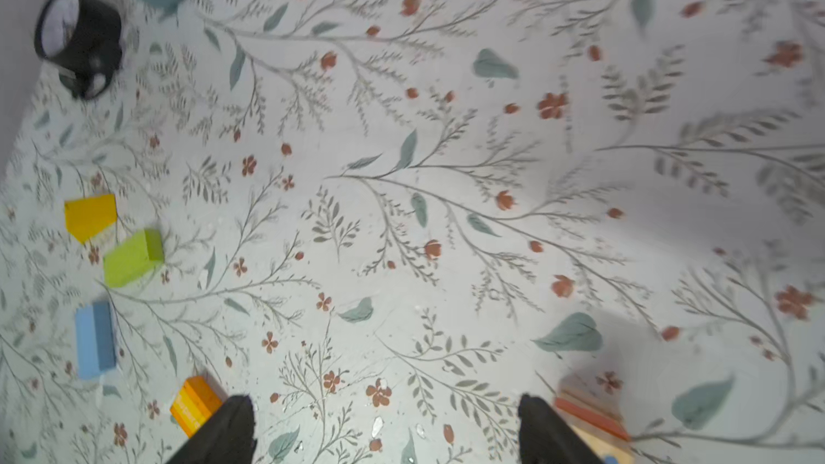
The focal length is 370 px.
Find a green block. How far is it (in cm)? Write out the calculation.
Position in the image: (135, 256)
Edges: (104, 275), (161, 241)
Size in pixels = √((161 − 104)² + (275 − 241)²) = 66 px
Physical size ≈ 6.3 cm
Distance = focal length × physical size ÷ size in pixels = 370 × 6.3 ÷ 66 = 35.3 cm
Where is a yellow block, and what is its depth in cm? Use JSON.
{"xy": [88, 213], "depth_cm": 36.1}
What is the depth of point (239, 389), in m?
0.28
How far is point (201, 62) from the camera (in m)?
0.36
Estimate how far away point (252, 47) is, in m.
0.33
